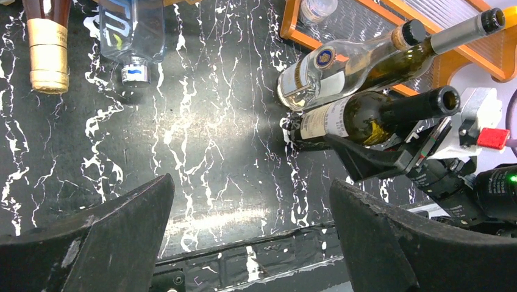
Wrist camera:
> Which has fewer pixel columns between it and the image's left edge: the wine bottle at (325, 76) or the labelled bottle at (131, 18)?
the labelled bottle
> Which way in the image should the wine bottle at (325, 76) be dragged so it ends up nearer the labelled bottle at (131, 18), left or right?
left
